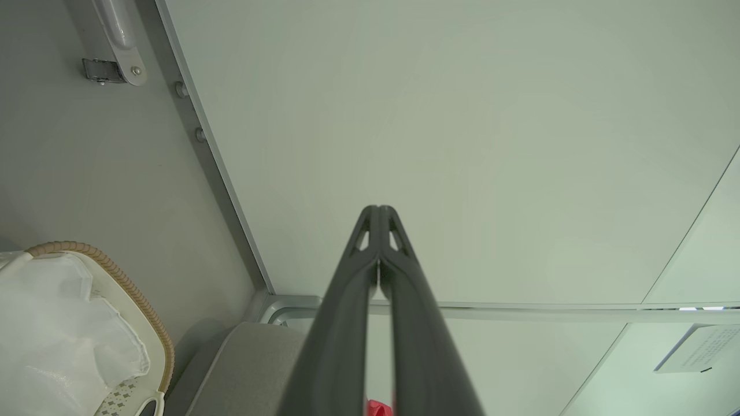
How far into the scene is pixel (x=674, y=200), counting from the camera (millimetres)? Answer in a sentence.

From where the picture was taken, pixel (x=674, y=200) is about 561 millimetres away.

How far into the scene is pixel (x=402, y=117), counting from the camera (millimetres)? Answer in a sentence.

From where the picture was taken, pixel (x=402, y=117) is about 567 millimetres away.

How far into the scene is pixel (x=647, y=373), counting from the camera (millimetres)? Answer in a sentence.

From where the picture was taken, pixel (x=647, y=373) is about 874 millimetres away.

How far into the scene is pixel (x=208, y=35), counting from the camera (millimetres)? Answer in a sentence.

From where the picture was taken, pixel (x=208, y=35) is about 522 millimetres away.

